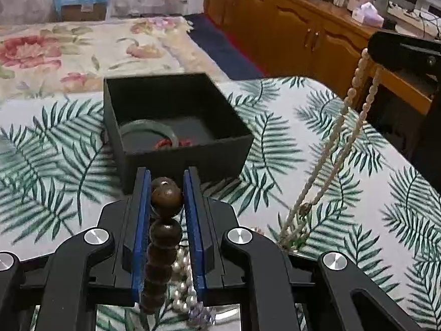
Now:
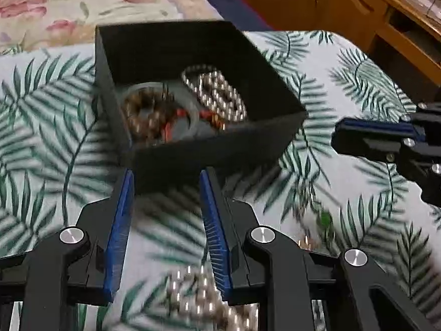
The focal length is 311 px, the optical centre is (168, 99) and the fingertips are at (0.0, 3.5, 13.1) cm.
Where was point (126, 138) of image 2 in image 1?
[124, 157]
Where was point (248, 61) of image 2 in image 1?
[216, 102]
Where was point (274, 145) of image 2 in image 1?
[231, 161]
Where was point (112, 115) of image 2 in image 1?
[114, 142]
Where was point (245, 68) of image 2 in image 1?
[215, 108]
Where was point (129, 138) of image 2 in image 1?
[126, 157]
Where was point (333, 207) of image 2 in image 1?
[283, 210]
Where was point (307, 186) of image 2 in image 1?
[261, 194]
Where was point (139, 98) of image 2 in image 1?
[135, 131]
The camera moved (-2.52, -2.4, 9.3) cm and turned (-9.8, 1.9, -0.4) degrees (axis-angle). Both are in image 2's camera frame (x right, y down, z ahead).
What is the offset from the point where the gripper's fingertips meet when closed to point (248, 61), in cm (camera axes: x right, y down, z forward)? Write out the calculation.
Match in image 1: (216, 102)
Lens distortion: small
Without the rotation = (216, 102) rotated by (9.8, -1.9, 0.4) degrees = (206, 49)
Disparity in x = 206 − 248 = -42 px
Pixels from centre = 206 − 168 = 38 px
Depth = (focal length × move right − pixels from centre × move ahead) / disparity = (311 × (-2.52) − 38 × 9.3) / (-42) = (-783.72 − 353.4) / (-42) = -1137.12 / (-42) = 27.1 cm
Right of the camera ≈ 7.2 cm
Down from the camera ≈ -3.4 cm
From the fingertips = (right, down, depth) − fingertips = (7.2, -3.4, 27.1) − (0.0, 3.5, 13.1) = (7.2, -6.9, 14.0) cm
Would closing now pinch that exact spot? no
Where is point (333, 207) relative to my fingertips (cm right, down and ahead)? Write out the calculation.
Match in image 1: (283, 210)
Lens distortion: too large to triangulate
Depth by eye ≈ 21.2 cm
Right of the camera ≈ 13.2 cm
Down from the camera ≈ 8.6 cm
From the fingertips = (right, down, depth) − fingertips = (13.2, 8.6, 21.2) − (0.0, 3.5, 13.1) = (13.2, 5.1, 8.1) cm
Would closing now pinch that exact spot? no
